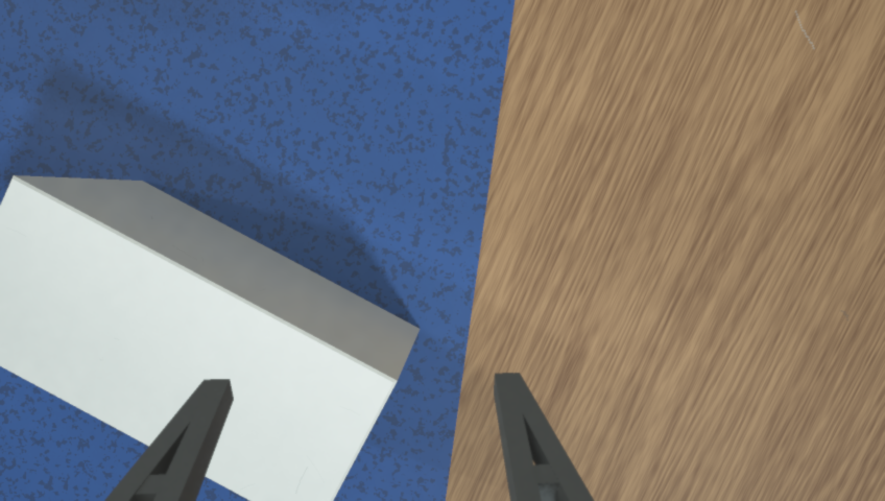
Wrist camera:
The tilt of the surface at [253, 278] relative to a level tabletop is 90°.
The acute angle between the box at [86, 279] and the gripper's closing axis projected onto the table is 29°.
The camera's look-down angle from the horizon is 84°.
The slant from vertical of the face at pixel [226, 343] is 90°.
